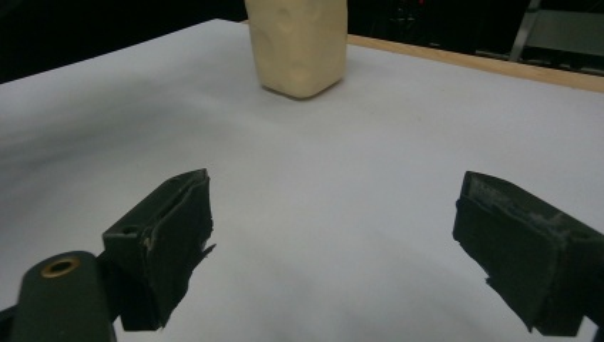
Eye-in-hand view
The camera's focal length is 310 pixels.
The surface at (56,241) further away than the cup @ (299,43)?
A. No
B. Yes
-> A
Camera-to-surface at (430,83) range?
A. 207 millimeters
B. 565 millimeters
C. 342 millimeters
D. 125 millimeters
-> C
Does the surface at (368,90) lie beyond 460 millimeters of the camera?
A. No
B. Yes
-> A
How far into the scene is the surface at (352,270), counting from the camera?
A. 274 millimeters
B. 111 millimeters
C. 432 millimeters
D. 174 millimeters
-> D
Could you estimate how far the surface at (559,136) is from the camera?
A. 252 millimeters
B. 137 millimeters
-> A
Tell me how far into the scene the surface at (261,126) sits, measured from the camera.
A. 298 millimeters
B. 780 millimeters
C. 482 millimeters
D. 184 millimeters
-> A
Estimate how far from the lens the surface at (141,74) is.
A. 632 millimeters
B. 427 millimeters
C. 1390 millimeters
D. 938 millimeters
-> B
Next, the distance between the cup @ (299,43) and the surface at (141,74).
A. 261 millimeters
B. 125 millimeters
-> A
